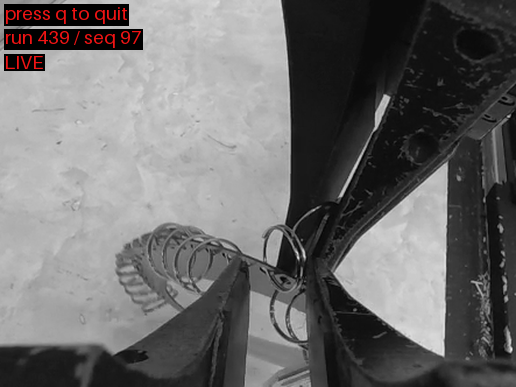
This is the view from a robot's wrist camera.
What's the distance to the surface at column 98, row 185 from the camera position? 333 millimeters
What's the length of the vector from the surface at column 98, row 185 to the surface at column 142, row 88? 114 millimeters
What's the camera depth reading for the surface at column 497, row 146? 408 millimeters
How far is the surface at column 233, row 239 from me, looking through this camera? 317 millimeters
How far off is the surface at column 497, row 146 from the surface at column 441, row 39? 378 millimeters
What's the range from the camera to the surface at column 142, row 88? 405 millimeters
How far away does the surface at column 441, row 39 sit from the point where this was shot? 80 millimeters
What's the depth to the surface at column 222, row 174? 354 millimeters
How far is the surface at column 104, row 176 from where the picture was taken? 339 millimeters
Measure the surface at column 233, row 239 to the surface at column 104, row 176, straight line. 108 millimeters
